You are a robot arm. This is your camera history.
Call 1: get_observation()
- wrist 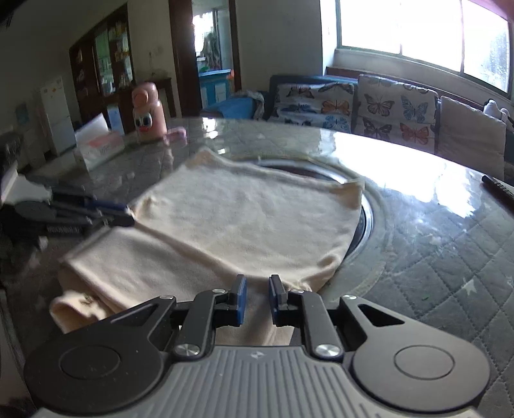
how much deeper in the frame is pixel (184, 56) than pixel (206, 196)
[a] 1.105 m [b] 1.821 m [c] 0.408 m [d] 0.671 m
[b] 1.821 m
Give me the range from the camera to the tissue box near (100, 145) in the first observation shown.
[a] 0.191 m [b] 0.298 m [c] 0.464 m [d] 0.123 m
[c] 0.464 m
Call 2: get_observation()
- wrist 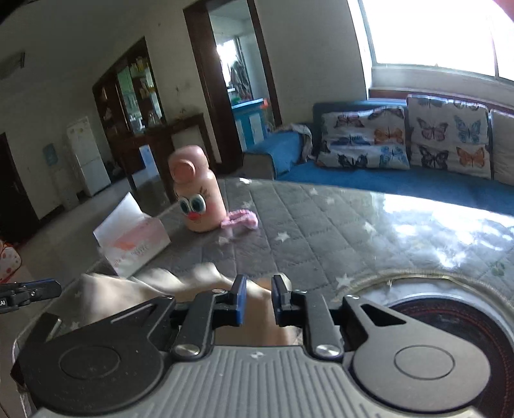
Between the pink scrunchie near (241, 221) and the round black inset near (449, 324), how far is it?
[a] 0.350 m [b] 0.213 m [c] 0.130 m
[a] 0.350 m
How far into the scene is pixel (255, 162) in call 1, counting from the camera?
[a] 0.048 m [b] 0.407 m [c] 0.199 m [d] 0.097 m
[b] 0.407 m
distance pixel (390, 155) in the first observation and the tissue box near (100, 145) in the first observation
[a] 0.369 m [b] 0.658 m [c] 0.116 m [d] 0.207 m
[b] 0.658 m
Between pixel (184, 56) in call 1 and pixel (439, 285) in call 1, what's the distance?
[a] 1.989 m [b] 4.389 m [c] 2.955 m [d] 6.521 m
[c] 2.955 m
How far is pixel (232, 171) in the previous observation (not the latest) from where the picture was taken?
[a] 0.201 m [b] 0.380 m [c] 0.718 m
[b] 0.380 m
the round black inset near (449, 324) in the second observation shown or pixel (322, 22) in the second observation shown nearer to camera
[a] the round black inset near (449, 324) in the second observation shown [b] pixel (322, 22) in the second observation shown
[a] the round black inset near (449, 324) in the second observation shown
